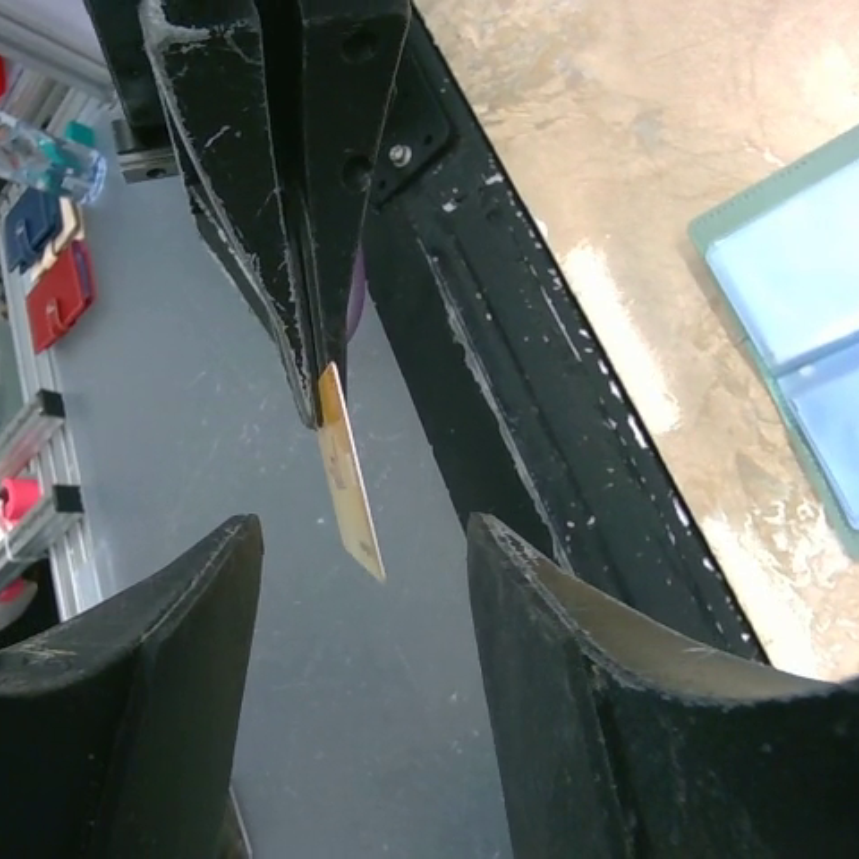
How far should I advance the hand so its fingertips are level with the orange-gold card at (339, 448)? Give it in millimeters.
44 millimeters.

